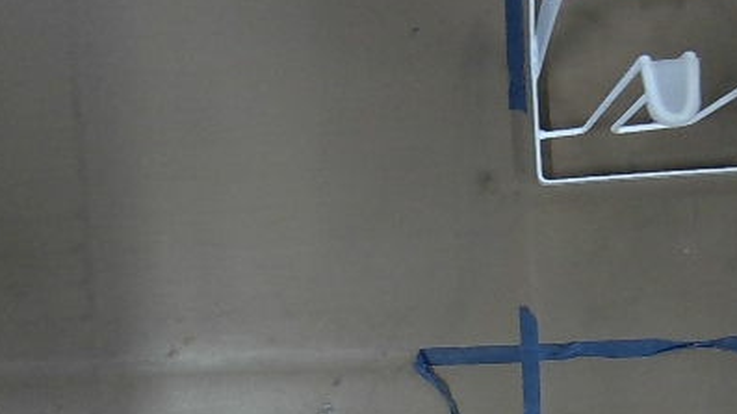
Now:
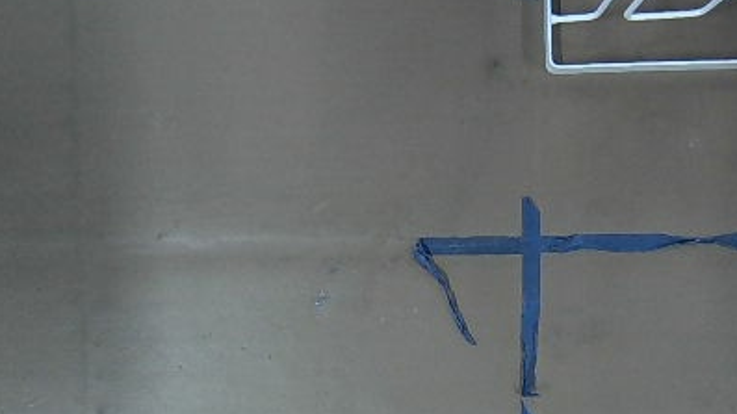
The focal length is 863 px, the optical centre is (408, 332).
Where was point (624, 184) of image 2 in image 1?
[620, 291]
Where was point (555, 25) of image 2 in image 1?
[544, 140]
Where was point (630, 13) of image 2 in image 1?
[618, 127]
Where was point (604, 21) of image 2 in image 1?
[592, 135]
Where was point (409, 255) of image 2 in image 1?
[410, 366]
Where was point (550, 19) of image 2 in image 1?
[538, 135]
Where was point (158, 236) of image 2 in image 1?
[169, 354]
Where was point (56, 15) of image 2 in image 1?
[67, 148]
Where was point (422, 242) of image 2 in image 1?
[422, 353]
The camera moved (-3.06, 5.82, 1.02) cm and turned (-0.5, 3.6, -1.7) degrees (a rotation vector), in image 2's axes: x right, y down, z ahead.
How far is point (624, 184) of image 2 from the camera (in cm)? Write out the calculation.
In image 1: (620, 291)
Lens distortion: small
Corrected for the turn = (620, 291) rotated by (0.5, -3.6, 1.7) degrees = (565, 289)
Shift in y = 289 - 184 = 105 px
Pixels from centre = 289 - 332 = -43 px
Depth = (focal length * move down - pixels from centre * move ahead) / shift = (863 * 5.82 - (-43) * 1.02) / 105 = (5022.66 - (-43.86)) / 105 = 5066.52 / 105 = 48.3 cm
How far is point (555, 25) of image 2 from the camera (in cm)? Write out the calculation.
In image 1: (544, 140)
Lens distortion: small
Corrected for the turn = (544, 140) rotated by (0.5, -3.6, 1.7) degrees = (495, 137)
Shift in y = 137 - 25 = 112 px
Pixels from centre = 137 - 332 = -195 px
Depth = (focal length * move down - pixels from centre * move ahead) / shift = (863 * 5.82 - (-195) * 1.02) / 112 = (5022.66 - (-198.9)) / 112 = 5221.56 / 112 = 46.6 cm
